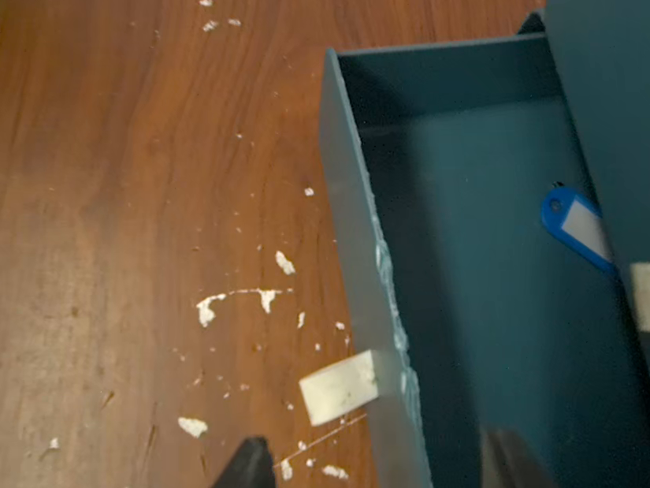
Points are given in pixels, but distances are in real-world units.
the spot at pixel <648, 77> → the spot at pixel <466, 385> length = 0.126 meters
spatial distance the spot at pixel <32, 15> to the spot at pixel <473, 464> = 0.255 meters
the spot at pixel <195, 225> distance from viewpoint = 0.224 meters
